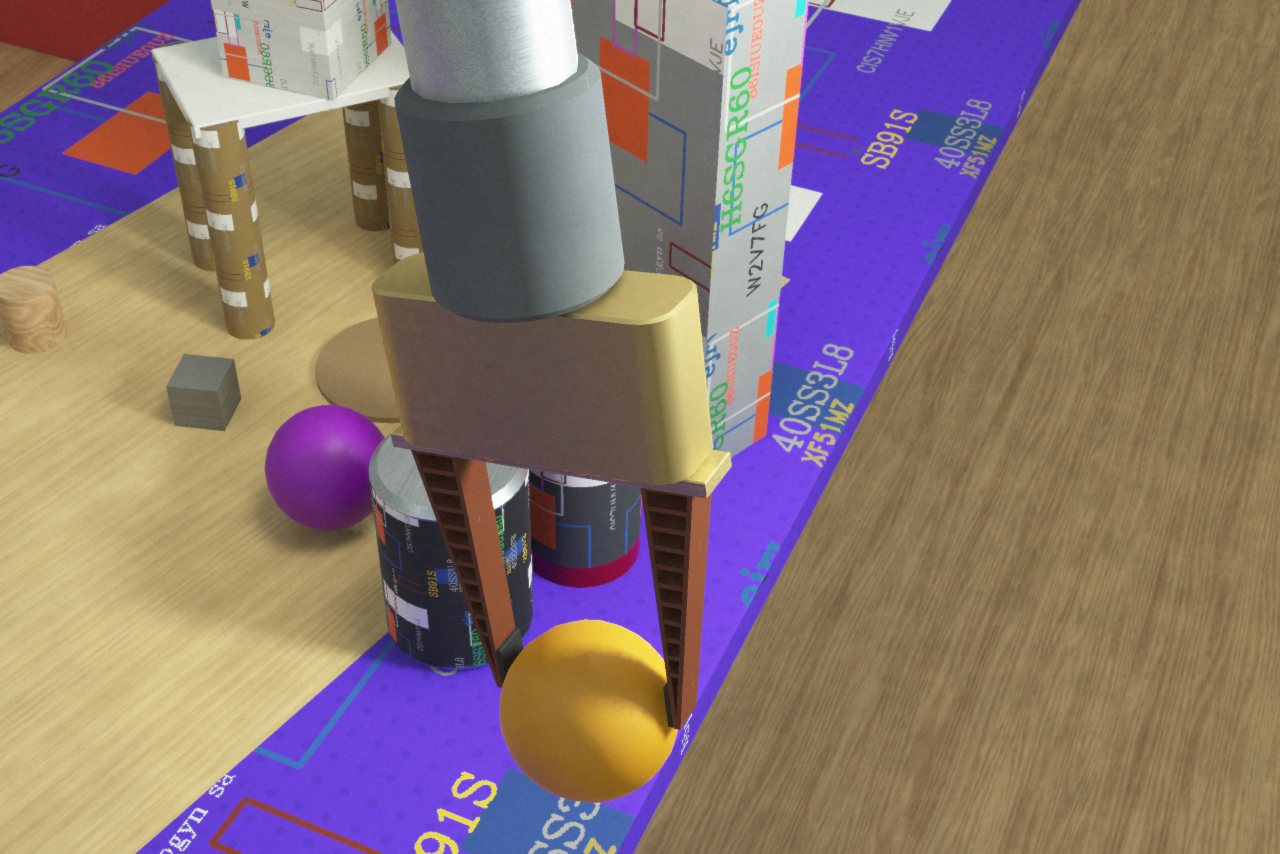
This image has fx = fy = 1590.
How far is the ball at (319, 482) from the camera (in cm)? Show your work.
Real size ≈ 6.4 cm
Endpoints: (312, 527), (332, 405)
Size in pixels = √((332 - 312)² + (527 - 405)²) = 124 px
Distance = focal length × real size / size in pixels = 1590 × 6.4 / 124 = 82.1 cm
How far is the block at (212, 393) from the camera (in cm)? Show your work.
Real size ≈ 4.3 cm
Endpoints: (166, 388), (240, 396)
Size in pixels = √((240 - 166)² + (396 - 388)²) = 74 px
Distance = focal length × real size / size in pixels = 1590 × 4.3 / 74 = 92.4 cm
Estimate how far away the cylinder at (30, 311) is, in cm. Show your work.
Real size ≈ 5.2 cm
Endpoints: (19, 267), (41, 352)
Size in pixels = √((41 - 19)² + (352 - 267)²) = 88 px
Distance = focal length × real size / size in pixels = 1590 × 5.2 / 88 = 94.0 cm
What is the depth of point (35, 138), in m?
1.16
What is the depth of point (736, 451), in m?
0.91
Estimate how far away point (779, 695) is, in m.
1.99
